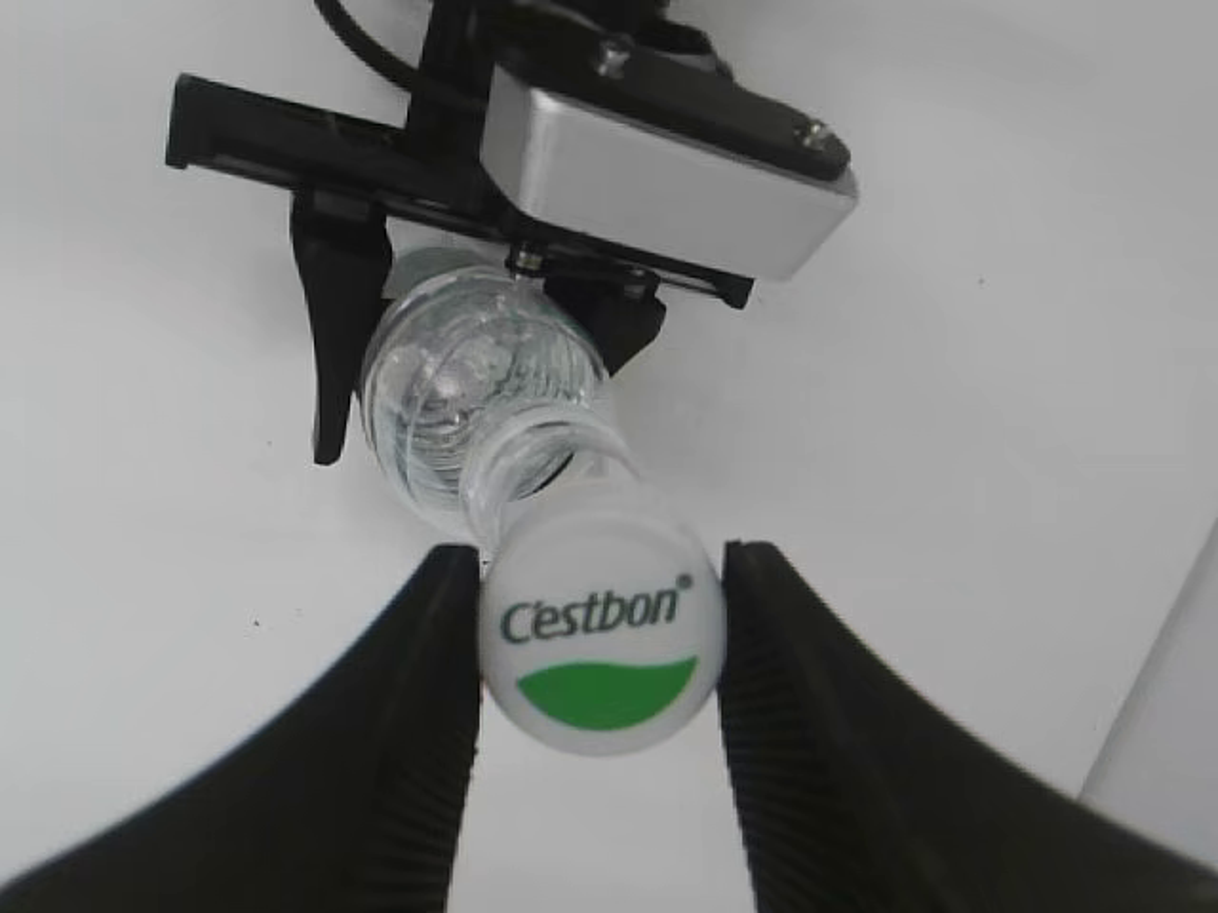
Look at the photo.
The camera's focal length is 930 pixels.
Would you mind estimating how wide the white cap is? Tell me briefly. Somewhere near 0.029 m.
